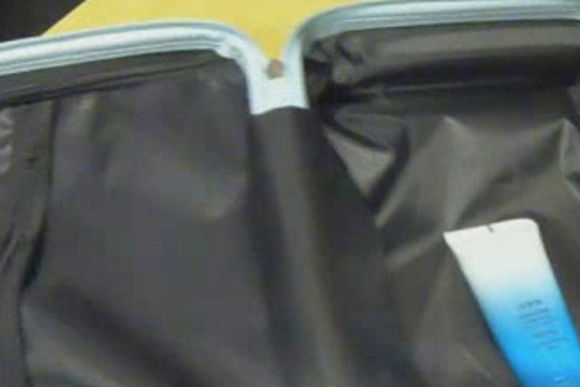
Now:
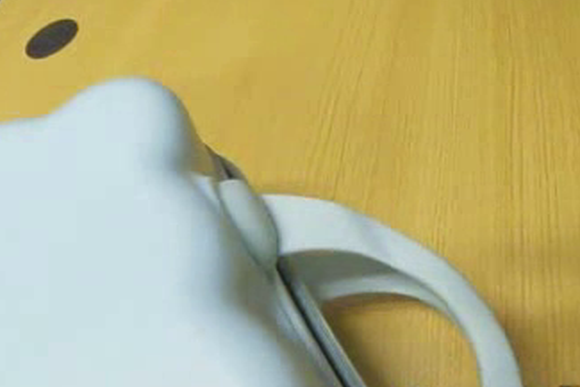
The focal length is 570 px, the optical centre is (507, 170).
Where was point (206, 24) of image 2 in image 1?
out of view
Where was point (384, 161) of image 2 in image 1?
out of view
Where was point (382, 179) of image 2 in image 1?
out of view
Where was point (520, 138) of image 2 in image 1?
out of view
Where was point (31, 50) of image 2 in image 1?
out of view
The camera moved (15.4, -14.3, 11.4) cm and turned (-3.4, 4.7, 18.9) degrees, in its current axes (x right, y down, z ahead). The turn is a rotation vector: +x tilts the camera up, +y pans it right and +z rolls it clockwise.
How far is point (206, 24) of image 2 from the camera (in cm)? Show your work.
Match in image 1: out of view, so can't triangulate
Estimated depth ≈ 42.1 cm
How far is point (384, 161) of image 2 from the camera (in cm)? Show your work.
Match in image 1: out of view, so can't triangulate
Estimated depth ≈ 35.4 cm
